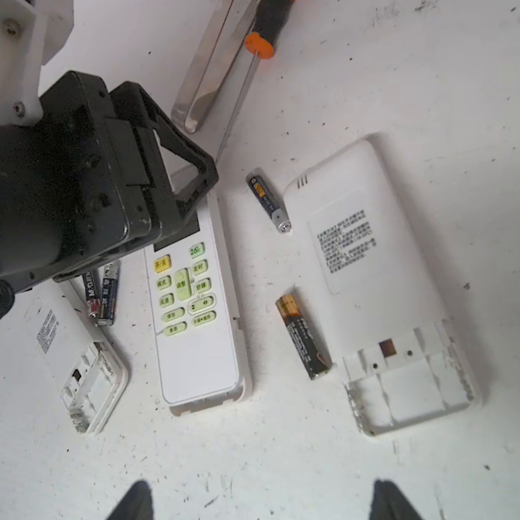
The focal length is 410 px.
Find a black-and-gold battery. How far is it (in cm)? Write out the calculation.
Pixel: (316, 363)
Opposite edges: (283, 295), (321, 374)
Size in the image = sqrt((321 - 283)^2 + (374 - 295)^2) = 88 px
Real size ≈ 4.3 cm
Depth = focal length * real size / size in the image = 410 * 4.3 / 88 = 20.0 cm
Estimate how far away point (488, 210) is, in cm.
18.0
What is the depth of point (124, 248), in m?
0.18
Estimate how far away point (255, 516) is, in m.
0.21
